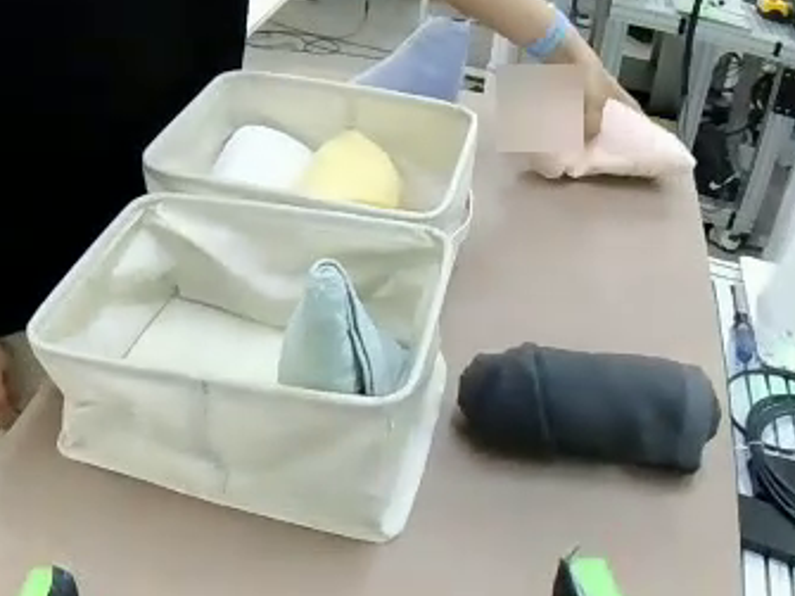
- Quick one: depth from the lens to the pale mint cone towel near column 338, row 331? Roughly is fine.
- 53cm
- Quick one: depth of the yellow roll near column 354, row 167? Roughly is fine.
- 87cm
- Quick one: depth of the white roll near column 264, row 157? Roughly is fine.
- 87cm
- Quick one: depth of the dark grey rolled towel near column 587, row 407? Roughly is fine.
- 64cm
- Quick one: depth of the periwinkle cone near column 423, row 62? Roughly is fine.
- 94cm
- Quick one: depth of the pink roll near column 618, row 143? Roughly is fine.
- 99cm
